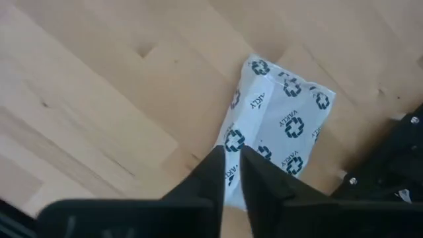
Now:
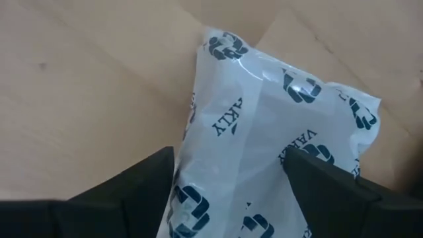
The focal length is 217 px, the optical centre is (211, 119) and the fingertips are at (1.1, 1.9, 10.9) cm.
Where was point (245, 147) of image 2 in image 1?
[264, 116]
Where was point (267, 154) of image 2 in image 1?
[273, 120]
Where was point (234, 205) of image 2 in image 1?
[255, 140]
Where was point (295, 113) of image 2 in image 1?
[287, 101]
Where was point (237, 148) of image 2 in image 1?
[260, 116]
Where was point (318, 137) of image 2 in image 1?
[298, 113]
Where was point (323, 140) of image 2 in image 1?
[300, 115]
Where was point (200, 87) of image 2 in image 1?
[244, 85]
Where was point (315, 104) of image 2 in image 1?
[297, 97]
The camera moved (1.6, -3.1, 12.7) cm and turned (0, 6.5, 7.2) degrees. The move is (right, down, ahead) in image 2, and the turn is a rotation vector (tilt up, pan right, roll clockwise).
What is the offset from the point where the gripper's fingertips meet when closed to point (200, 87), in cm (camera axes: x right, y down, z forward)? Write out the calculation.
Same point in image 1: (244, 85)
Lens distortion: too large to triangulate
Depth ≈ 9.7 cm
Right of the camera = (x - centre x) · depth / focal length = (200 - 211) · 9.7 / 217 = -0.5 cm
Down from the camera = (y - centre y) · depth / focal length = (87 - 119) · 9.7 / 217 = -1.4 cm
From the fingertips = (right, down, depth) - fingertips = (-0.5, -1.4, 9.7) - (1.1, 1.9, 10.9) = (-1.6, -3.3, -1.2) cm
Between the fingers? no
